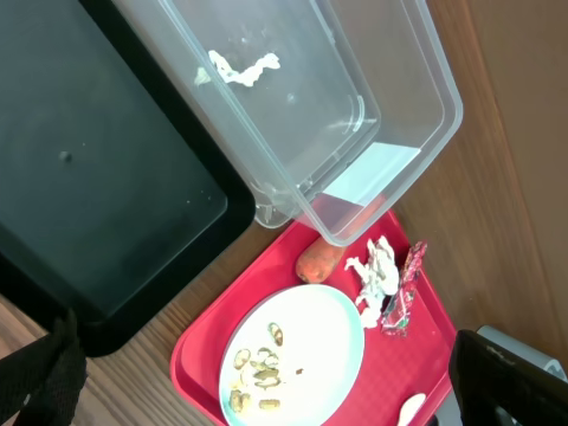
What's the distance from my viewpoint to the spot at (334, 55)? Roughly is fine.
0.40 metres

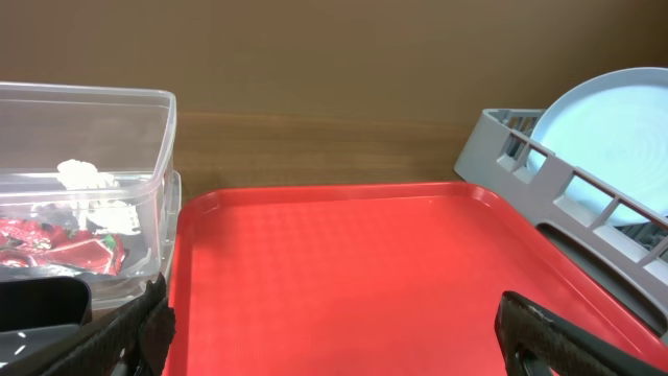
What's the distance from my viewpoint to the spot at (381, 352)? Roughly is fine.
0.27 metres

